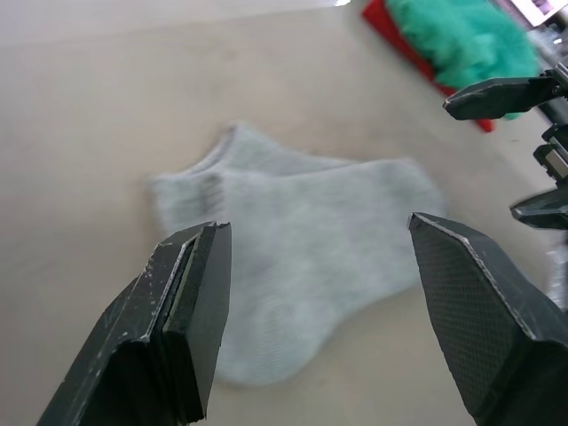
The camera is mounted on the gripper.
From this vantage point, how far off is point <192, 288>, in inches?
It's about 2.5 in away.
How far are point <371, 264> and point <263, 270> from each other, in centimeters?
About 6.4 cm, straight-line.
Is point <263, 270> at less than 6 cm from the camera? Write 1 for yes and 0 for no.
0
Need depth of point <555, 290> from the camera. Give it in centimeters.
About 27.2 cm from the camera.
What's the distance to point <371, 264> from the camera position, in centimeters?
Estimated at 18.7 cm.
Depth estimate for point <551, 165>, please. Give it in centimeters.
I'd say 22.0 cm.
